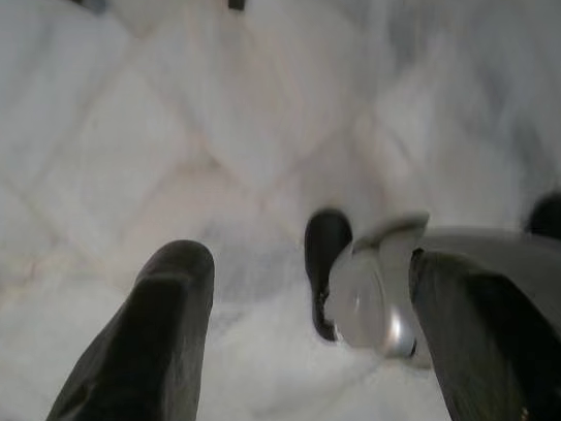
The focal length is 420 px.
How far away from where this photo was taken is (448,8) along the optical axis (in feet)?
1.935

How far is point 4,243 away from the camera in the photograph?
63.7 centimetres

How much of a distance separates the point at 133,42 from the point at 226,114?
16.5 cm

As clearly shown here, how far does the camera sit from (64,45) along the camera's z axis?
1.958 ft

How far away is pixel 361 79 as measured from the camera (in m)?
0.603

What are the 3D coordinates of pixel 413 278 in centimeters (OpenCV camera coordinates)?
(3.4, 1.7, 10.6)

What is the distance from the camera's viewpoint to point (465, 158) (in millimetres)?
616

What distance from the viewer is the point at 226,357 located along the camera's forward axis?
0.654 meters

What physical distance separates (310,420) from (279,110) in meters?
0.490

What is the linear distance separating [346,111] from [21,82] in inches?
18.73

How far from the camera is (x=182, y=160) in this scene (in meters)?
0.618

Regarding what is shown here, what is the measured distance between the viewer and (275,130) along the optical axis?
2.006 ft

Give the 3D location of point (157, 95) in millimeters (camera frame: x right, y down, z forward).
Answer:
(-178, -166, 605)

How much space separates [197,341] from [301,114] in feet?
1.821

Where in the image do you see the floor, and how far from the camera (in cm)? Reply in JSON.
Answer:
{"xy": [147, 127], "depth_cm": 61.2}
